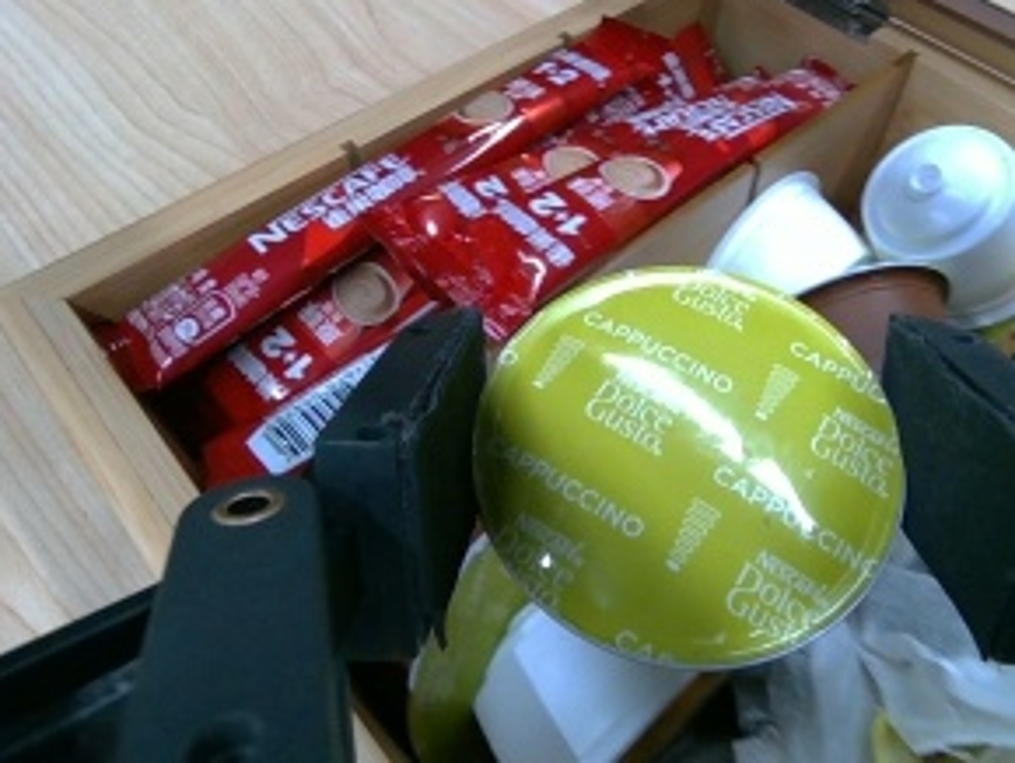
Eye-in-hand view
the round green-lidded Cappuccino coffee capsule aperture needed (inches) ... 2
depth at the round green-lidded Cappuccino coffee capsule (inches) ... 3
